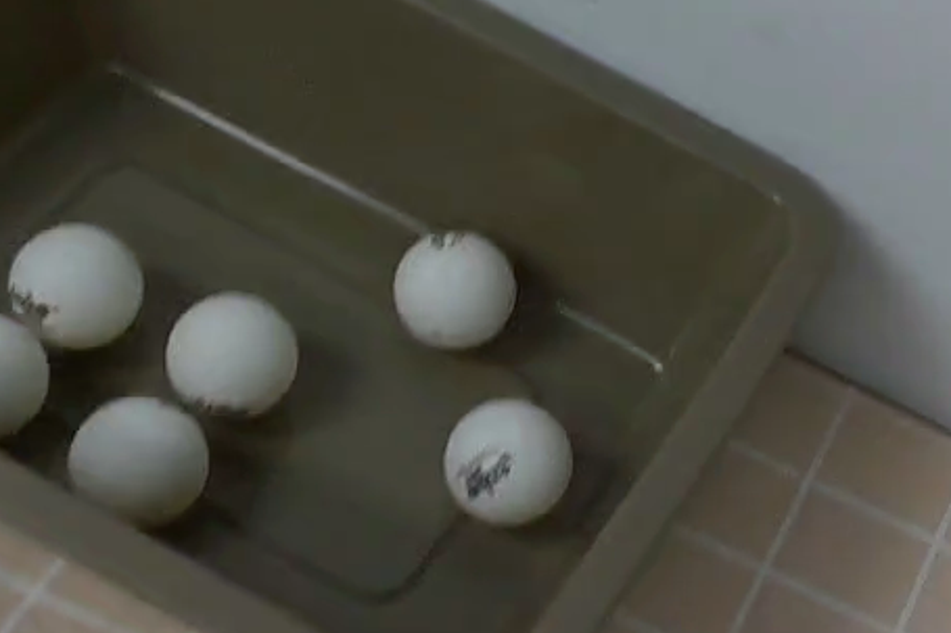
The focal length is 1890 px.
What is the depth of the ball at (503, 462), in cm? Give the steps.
Actual size ≈ 3.9 cm
Edges: (444, 462), (571, 462)
Apparent size = 571 − 444 = 127 px
Depth = focal length × actual size / apparent size = 1890 × 3.9 / 127 = 58.0 cm
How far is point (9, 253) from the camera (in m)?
0.63
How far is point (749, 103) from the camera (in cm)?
59.3
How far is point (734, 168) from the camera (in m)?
0.59
